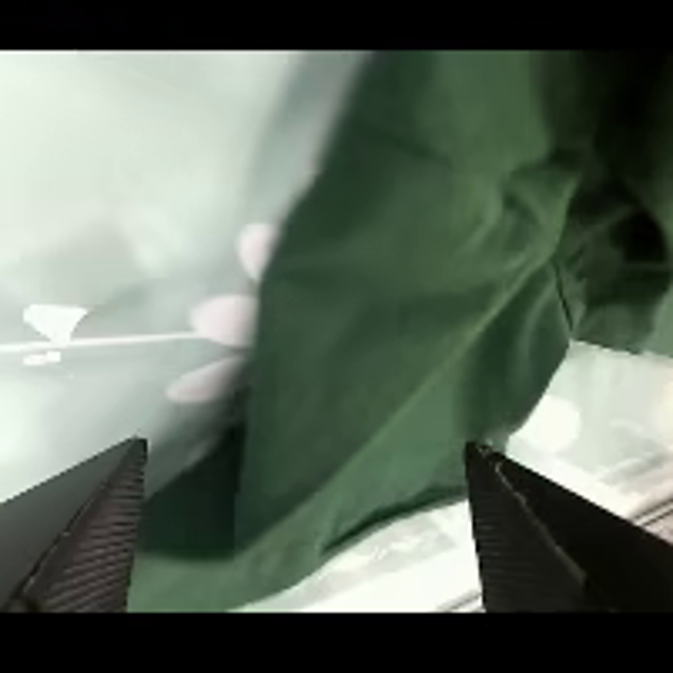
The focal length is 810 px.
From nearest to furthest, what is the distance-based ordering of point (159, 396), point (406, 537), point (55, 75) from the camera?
point (55, 75), point (159, 396), point (406, 537)

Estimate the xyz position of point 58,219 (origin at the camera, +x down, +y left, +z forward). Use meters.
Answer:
(-0.023, 0.054, 0.154)

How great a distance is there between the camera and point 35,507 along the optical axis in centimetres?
9.1

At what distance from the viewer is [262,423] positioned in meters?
0.22

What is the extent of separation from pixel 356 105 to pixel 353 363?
7.3 centimetres

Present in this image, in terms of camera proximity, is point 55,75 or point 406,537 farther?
point 406,537

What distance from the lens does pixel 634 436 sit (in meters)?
0.46

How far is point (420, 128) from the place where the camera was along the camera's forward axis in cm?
19.4

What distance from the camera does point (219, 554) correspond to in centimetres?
23.4

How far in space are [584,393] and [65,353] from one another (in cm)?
26.8

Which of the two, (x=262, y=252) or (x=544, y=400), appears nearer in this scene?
(x=262, y=252)

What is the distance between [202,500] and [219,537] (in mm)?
12

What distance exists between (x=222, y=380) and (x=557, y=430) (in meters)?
0.22

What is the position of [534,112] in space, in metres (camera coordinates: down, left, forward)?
(-0.060, -0.053, 0.217)

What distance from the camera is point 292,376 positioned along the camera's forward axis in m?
0.21

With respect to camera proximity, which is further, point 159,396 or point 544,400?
point 544,400

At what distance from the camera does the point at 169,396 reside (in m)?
0.20

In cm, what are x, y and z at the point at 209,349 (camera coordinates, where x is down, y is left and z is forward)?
(0.3, 3.1, 19.8)

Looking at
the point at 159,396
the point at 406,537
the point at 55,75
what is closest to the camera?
the point at 55,75

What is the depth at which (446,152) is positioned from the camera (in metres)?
0.20

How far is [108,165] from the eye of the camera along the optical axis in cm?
15.6

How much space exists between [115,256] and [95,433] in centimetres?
4.7

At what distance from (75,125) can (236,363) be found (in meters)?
0.08
